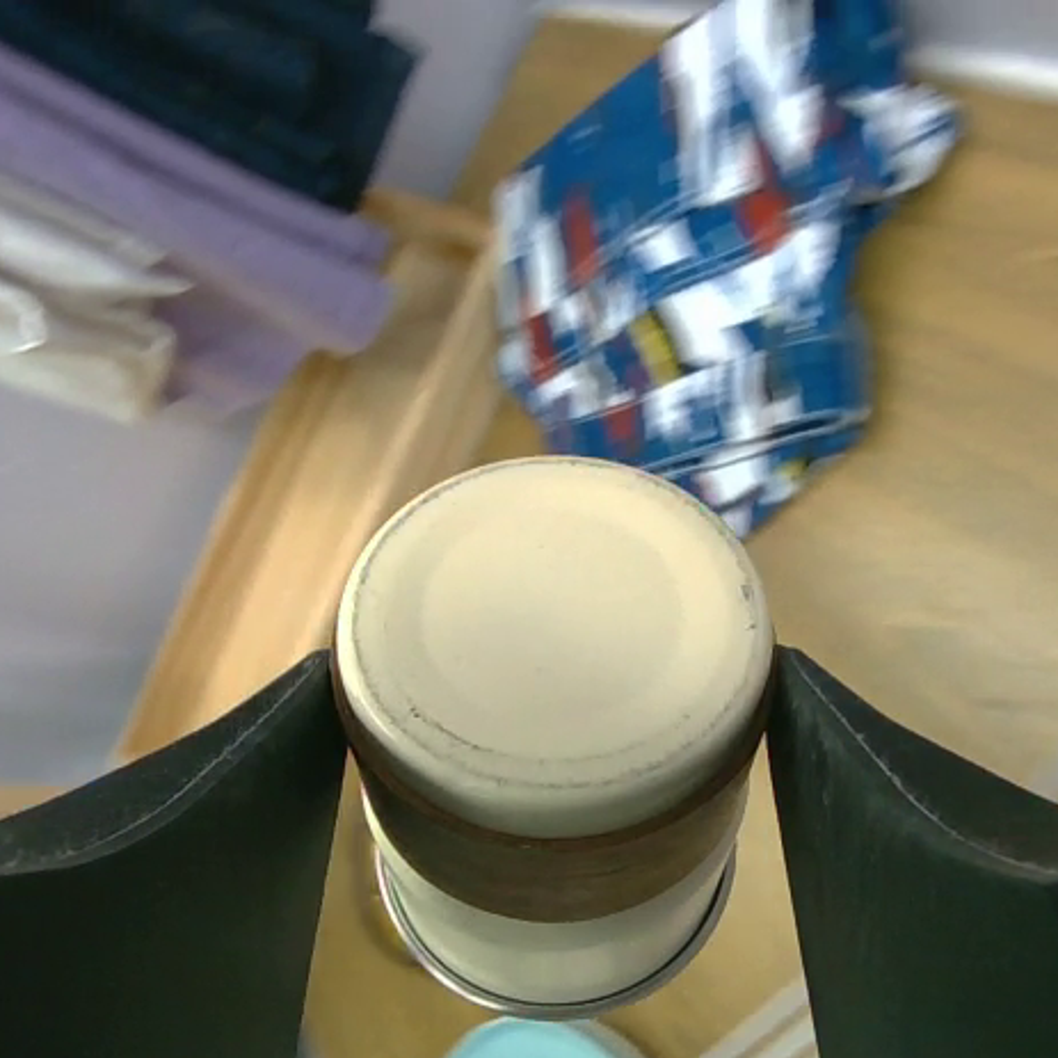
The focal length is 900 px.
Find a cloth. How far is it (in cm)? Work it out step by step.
Location: (684, 234)
Edges: (544, 428), (934, 93)
Size in the image = √((934 - 544)² + (428 - 93)²) = 514 px
Real size ≈ 26.2 cm
Distance from the camera = focal length × real size / size in the image = 900 × 26.2 / 514 = 45.9 cm
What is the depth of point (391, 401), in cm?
72.5
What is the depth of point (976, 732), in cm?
36.1
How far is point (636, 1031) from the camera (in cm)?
43.6
